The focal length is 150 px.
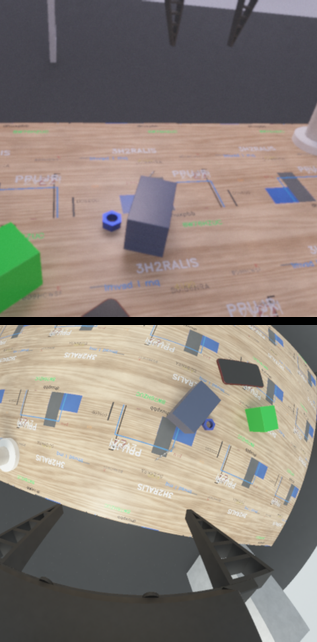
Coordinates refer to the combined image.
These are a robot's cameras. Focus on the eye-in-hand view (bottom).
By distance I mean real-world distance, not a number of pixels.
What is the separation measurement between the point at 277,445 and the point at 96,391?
1.682 feet

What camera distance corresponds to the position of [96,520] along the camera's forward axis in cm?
102.5

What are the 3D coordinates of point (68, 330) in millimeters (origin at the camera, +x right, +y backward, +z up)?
(-202, -191, 382)

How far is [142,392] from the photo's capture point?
279mm

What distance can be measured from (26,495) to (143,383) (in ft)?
3.968

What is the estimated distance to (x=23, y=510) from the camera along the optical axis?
0.907 metres

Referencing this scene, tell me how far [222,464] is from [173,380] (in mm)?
225

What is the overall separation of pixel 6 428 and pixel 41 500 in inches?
34.81

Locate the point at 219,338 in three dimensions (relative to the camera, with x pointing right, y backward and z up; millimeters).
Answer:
(176, -253, 372)

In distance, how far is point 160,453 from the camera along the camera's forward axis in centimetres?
32.4

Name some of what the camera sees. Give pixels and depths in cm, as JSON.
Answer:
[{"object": "phone", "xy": [240, 373], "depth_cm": 28.1}, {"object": "block", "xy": [193, 408], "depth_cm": 25.0}, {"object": "nut", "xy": [211, 424], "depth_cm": 31.4}, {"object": "cube", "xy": [261, 419], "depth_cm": 27.6}]

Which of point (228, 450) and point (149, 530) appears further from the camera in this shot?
point (149, 530)

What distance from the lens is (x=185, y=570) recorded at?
1320 mm

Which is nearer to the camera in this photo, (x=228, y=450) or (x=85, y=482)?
(x=85, y=482)

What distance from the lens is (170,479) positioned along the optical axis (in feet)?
1.130

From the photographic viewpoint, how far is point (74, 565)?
1.134 metres

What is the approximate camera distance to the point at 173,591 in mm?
1423

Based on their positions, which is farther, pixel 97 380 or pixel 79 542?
pixel 79 542
